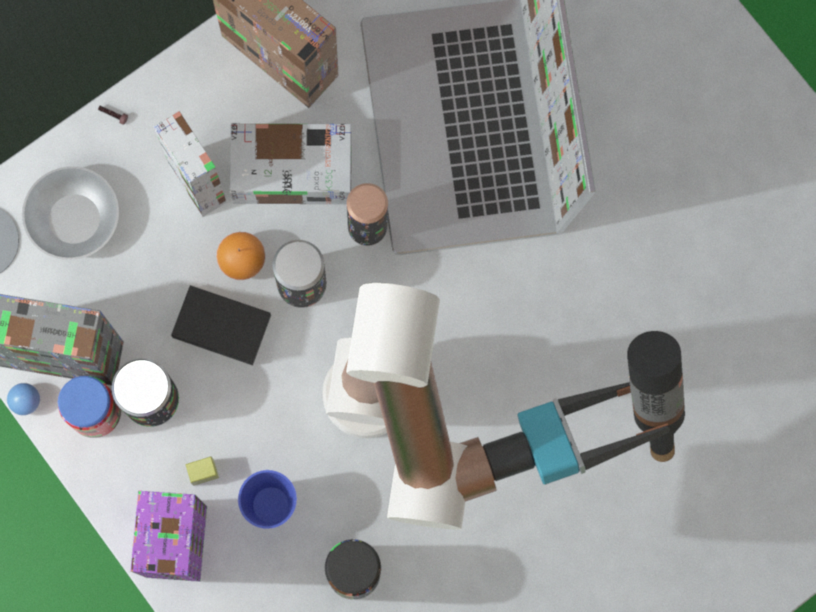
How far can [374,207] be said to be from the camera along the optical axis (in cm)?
231.1

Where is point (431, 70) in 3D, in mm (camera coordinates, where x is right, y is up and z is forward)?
(32, 321, 2476)

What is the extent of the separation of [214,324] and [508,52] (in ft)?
1.795

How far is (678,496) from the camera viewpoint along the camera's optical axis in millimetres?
2381

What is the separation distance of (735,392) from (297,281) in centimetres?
60.3

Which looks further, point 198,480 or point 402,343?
point 198,480

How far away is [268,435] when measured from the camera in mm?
2386

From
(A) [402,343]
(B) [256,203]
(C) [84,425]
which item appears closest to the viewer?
(A) [402,343]

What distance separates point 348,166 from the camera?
2391 mm

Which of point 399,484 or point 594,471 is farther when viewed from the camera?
point 594,471

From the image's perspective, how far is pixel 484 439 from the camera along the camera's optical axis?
2.391 metres

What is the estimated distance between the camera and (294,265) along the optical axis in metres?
2.306

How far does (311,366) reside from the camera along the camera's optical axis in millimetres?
2405

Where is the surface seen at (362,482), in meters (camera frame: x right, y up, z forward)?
(-0.060, -0.231, 2.376)

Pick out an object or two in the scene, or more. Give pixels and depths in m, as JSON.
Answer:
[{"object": "bowl", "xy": [70, 213], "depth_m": 2.435}]

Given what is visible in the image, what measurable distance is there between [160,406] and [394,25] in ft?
2.046

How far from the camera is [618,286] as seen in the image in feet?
7.988

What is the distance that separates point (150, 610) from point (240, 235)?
3.210ft
